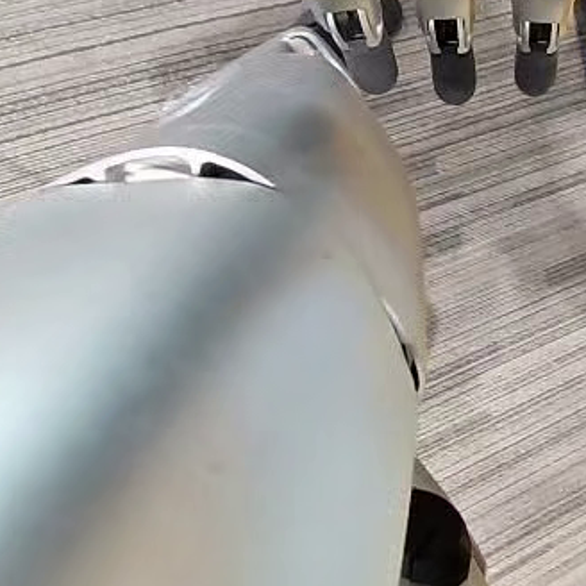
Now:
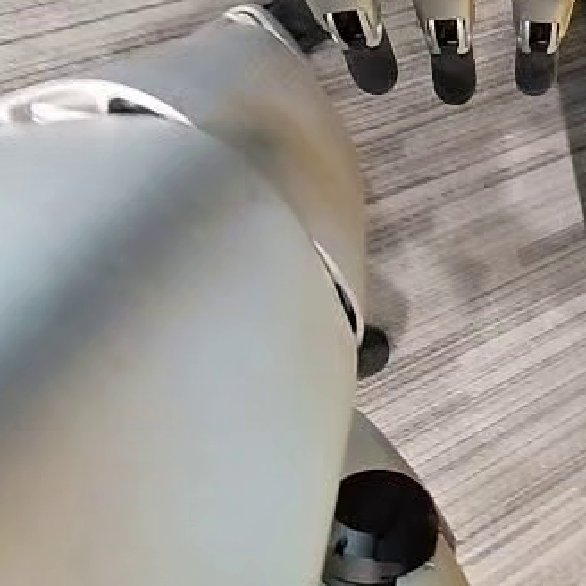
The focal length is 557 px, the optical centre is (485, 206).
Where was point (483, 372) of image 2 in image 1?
[505, 391]
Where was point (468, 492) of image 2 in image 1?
[486, 511]
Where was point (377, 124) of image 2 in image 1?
[411, 141]
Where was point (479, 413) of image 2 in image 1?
[500, 432]
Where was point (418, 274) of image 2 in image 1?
[446, 290]
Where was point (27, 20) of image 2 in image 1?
[81, 33]
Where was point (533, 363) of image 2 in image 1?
[555, 384]
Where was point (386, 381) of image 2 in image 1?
hidden
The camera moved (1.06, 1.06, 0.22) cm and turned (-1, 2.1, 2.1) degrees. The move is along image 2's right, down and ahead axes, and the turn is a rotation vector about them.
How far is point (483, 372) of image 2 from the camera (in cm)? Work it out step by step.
In image 1: (505, 391)
Lens distortion: small
Corrected for the turn = (505, 391) rotated by (1, -2.1, -2.1) degrees = (491, 380)
Shift in x = 491 - 483 = 8 px, too small to triangulate
Depth ≈ 73.2 cm
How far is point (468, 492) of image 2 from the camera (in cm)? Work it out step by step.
In image 1: (486, 511)
Lens distortion: small
Corrected for the turn = (486, 511) rotated by (1, -2.1, -2.1) degrees = (477, 499)
Shift in x = 477 - 468 = 9 px, too small to triangulate
Depth ≈ 75.2 cm
